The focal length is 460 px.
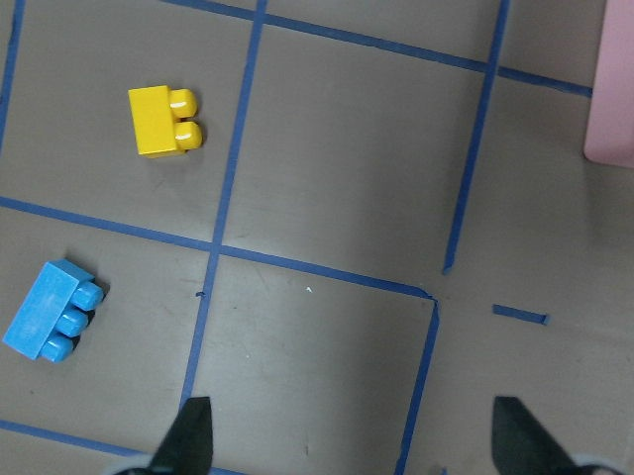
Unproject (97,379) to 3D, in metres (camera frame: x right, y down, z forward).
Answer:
(-0.237, 0.150, 0.489)

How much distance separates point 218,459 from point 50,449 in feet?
0.60

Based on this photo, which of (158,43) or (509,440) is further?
(158,43)

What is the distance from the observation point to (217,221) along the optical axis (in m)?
0.48

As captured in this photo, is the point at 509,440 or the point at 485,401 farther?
the point at 485,401

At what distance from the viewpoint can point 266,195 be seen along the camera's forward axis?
1.565 feet

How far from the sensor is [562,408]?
0.49 meters

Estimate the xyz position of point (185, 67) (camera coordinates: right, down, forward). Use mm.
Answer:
(-136, -175, 468)

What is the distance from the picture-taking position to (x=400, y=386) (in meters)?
0.49

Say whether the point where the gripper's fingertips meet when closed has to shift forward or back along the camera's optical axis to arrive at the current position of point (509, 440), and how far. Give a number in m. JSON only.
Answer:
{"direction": "back", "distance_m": 0.028}

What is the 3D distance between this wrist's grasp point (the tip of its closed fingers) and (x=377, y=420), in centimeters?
36.4

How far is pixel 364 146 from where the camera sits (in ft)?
1.56

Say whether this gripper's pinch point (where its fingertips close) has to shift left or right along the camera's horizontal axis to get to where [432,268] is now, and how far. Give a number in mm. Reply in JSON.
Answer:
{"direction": "right", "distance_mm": 106}

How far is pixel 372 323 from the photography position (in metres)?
0.49

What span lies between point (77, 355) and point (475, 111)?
1.605ft

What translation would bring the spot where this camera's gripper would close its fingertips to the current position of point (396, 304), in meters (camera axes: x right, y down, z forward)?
(0.069, 0.011, 0.325)

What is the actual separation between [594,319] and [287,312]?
326 millimetres

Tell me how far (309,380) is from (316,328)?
0.06m

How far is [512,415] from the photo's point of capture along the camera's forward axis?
131mm

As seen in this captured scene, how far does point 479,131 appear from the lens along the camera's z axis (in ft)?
1.56

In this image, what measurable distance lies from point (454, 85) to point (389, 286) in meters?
0.22

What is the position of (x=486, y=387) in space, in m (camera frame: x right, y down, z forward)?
(0.179, 0.159, 0.492)

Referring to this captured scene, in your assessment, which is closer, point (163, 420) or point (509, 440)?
point (509, 440)

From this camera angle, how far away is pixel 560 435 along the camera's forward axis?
1.627 ft
